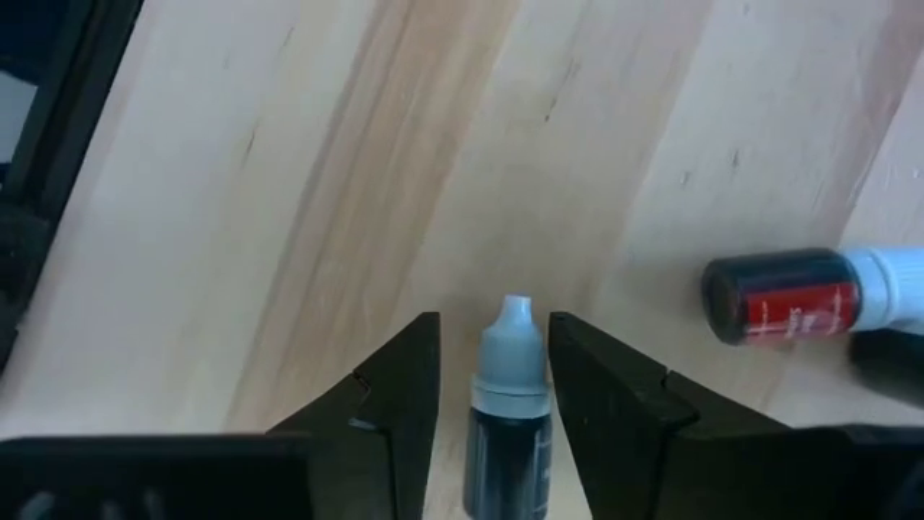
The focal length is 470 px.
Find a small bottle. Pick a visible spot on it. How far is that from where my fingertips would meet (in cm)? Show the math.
Where the fingertips would meet: pixel (504, 339), depth ≈ 10.9 cm
Small bottle: pixel (508, 457), depth ≈ 9.7 cm
Forward = object depth - fingertip depth = 9.7 - 10.9 = -1.2 cm
Right of the fingertips ≈ 0.0 cm
Down from the fingertips ≈ 2.2 cm
Total distance = √(forward² + right² + down²) = √((-1.2)² + 0.0² + 2.2²) = 2.5 cm
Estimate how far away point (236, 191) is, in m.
0.12
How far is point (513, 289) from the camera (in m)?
0.12
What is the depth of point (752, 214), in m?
0.11
